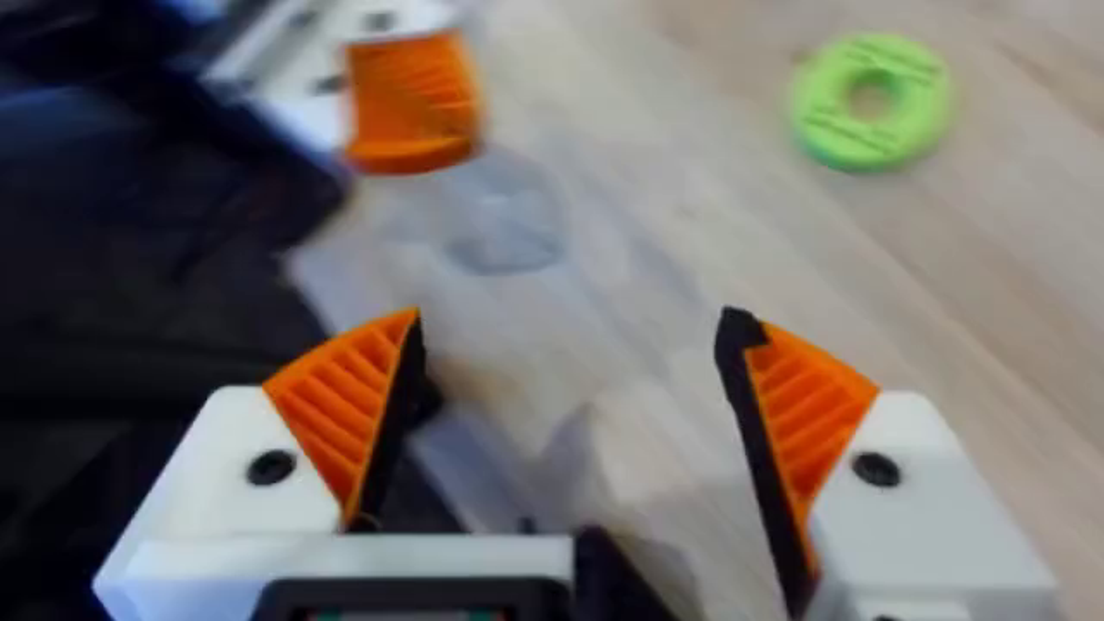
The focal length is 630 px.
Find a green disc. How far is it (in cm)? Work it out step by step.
Position in the image: (884, 61)
Edge pixels: (871, 33), (871, 169)
Size in the image = 169 − 33 = 136 px
Actual size ≈ 8.9 cm
Distance = focal length × actual size ÷ size in the image = 630 × 8.9 ÷ 136 = 41.2 cm
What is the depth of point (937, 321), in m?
0.379
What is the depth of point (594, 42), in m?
0.459
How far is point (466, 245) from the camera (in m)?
0.451
